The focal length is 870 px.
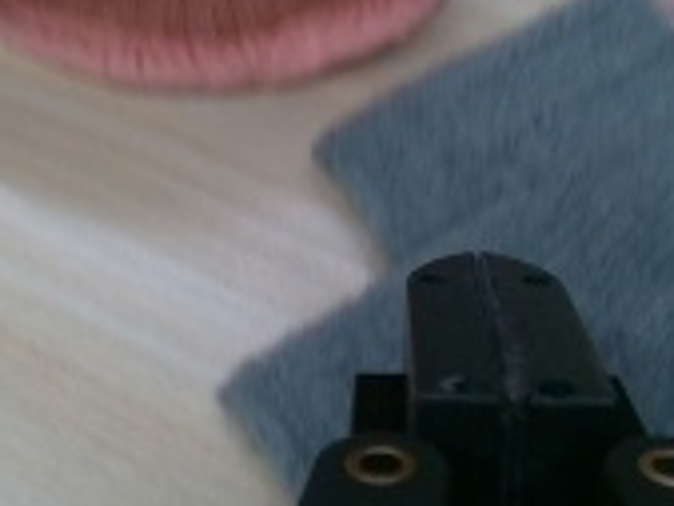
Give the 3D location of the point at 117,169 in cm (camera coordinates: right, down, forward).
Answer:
(-3.7, -1.4, 15.2)

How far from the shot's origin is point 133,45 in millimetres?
157

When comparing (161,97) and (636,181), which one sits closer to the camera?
(636,181)

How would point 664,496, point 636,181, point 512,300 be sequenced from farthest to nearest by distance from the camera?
point 636,181
point 512,300
point 664,496

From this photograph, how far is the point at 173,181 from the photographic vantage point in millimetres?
150

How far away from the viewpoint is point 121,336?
138 millimetres

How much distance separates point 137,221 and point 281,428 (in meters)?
0.044

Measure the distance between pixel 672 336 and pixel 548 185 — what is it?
0.110ft

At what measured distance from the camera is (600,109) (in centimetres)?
15.2

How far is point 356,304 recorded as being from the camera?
5.37 inches

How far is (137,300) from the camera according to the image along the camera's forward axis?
0.461 feet

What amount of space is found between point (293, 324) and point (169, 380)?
21 millimetres

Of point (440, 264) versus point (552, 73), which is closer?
point (440, 264)

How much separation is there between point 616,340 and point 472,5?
7.8cm

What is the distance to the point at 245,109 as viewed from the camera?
0.514 feet

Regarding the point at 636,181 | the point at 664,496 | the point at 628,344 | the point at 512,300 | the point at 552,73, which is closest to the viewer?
the point at 664,496

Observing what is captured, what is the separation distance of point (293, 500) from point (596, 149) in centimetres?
7.5

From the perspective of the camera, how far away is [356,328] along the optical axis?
13.2 cm

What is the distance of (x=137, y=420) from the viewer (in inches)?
5.19

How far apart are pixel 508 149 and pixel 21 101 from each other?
8.6cm

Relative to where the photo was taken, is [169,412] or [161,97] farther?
[161,97]

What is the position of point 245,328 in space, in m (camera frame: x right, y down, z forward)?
(-0.014, 0.012, 0.138)

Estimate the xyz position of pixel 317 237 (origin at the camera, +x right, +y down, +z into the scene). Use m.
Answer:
(-0.003, -0.003, 0.145)
